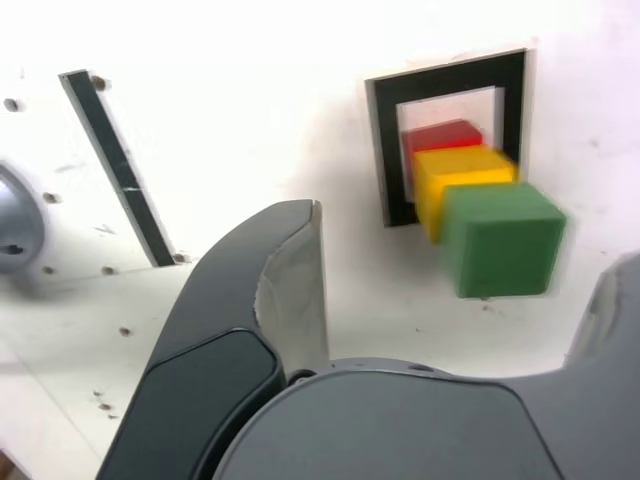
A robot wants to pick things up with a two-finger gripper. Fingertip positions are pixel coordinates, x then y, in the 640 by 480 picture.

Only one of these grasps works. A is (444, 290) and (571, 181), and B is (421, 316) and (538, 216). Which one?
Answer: A

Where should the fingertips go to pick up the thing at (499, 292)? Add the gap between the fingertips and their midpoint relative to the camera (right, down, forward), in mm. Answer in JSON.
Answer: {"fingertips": [[394, 222], [580, 218]], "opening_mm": 90, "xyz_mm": [83, -10, 190]}

